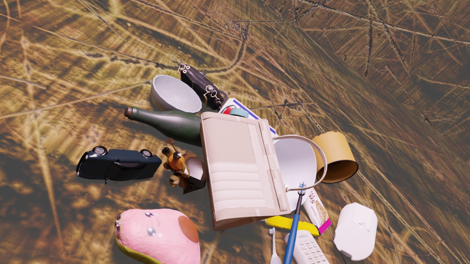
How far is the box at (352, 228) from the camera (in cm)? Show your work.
Endpoints: (355, 202), (354, 260)
Physical span ~ 11.6 cm
Apparent span = sqrt((355 - 354)**2 + (260 - 202)**2) = 58 px
Focal length ~ 340 px
Distance = focal length * physical span / apparent span = 340 * 11.6 / 58 = 68.0 cm
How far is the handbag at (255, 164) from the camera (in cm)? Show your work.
Endpoints: (221, 113), (221, 230)
Physical span ~ 18.7 cm
Apparent span = 230 - 113 = 117 px
Distance = focal length * physical span / apparent span = 340 * 18.7 / 117 = 54.3 cm
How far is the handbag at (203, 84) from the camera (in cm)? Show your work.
Endpoints: (178, 64), (222, 105)
Physical span ~ 12.9 cm
Apparent span = sqrt((222 - 178)**2 + (105 - 64)**2) = 60 px
Distance = focal length * physical span / apparent span = 340 * 12.9 / 60 = 73.1 cm
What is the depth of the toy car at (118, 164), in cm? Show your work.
Endpoints: (78, 162), (158, 168)
Physical span ~ 10.8 cm
Apparent span = sqrt((158 - 78)**2 + (168 - 162)**2) = 80 px
Distance = focal length * physical span / apparent span = 340 * 10.8 / 80 = 45.9 cm
